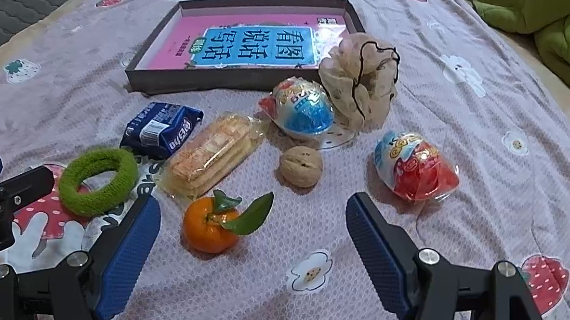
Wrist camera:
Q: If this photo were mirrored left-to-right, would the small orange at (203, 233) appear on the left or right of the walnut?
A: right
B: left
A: A
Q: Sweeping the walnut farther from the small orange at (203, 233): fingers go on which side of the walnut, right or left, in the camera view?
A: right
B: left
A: B
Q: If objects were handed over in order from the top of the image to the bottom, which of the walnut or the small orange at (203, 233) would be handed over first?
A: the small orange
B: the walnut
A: B
